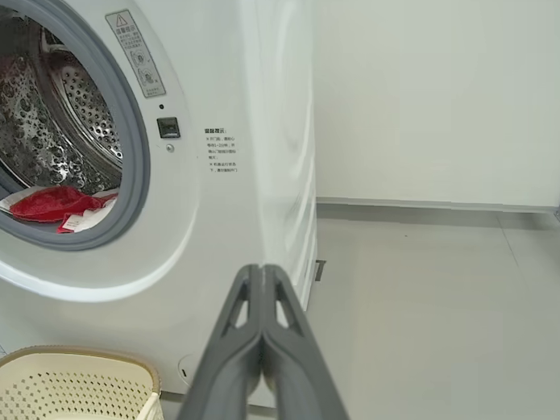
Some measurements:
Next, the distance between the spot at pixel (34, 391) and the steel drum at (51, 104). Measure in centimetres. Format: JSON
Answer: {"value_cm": 50.2}
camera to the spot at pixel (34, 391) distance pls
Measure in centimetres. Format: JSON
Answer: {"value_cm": 57.0}
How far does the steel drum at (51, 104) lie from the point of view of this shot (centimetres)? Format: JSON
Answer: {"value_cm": 72.3}
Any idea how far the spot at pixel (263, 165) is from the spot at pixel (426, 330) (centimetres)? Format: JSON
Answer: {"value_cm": 53.8}
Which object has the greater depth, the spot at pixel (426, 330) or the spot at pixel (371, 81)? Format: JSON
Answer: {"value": "spot at pixel (371, 81)"}
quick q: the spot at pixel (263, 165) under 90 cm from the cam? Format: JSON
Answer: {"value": true}
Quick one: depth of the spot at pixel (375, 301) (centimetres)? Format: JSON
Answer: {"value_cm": 84.9}
